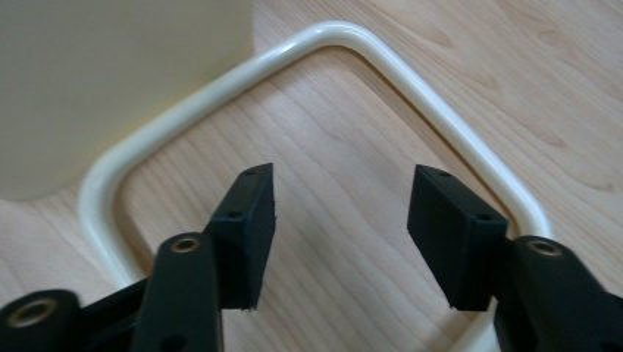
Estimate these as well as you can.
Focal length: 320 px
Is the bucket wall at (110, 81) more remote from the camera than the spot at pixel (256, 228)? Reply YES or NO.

YES

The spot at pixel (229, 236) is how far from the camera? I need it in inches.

3

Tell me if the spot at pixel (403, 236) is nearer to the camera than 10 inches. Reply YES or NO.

YES

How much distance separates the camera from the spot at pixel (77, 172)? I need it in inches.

5

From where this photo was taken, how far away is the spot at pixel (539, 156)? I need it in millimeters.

172

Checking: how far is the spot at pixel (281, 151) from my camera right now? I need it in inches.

6

